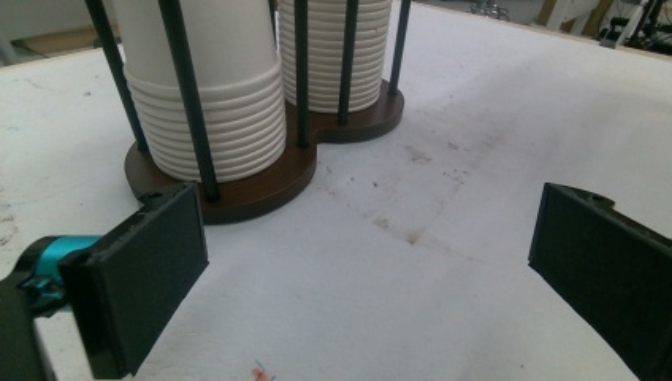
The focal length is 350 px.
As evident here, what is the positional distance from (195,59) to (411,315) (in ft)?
0.445

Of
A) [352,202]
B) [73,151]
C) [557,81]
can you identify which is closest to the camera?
[352,202]

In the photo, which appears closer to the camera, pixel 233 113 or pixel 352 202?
pixel 233 113

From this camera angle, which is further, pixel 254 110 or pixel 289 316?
pixel 254 110

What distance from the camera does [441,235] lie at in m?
0.173

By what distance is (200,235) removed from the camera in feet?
0.298

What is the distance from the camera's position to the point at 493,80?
340 millimetres

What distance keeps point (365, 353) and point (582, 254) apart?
7.9 centimetres

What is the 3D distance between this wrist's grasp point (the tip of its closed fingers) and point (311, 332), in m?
0.053

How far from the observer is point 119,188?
7.34 inches

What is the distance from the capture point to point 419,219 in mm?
181

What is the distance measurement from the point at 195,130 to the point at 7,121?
18.7cm

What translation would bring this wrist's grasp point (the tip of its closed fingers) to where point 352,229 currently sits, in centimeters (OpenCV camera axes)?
(-0.1, 1.2, 5.9)

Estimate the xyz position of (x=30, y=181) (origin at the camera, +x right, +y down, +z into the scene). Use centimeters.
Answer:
(-16.7, -0.5, 18.6)

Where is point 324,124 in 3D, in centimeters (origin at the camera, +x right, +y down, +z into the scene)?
(-0.8, -4.4, 22.9)

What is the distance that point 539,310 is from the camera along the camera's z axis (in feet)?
0.470

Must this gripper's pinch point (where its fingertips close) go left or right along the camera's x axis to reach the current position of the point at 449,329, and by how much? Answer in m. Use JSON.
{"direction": "right", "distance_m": 0.035}

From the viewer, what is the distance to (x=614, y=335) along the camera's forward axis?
2.85 inches

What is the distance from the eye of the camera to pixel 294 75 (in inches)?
9.11

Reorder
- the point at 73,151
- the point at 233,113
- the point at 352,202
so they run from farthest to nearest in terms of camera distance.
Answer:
the point at 73,151 → the point at 352,202 → the point at 233,113

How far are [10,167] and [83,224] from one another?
7.5cm

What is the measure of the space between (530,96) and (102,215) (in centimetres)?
34.4

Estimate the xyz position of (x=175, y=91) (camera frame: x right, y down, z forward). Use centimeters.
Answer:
(-6.9, -4.3, 14.7)

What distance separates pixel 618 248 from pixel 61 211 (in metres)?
0.221

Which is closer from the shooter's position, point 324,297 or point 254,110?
point 324,297

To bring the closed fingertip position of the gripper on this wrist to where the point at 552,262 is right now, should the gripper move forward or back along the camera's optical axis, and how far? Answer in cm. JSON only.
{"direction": "back", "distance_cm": 2.4}

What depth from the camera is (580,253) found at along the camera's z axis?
8.1cm
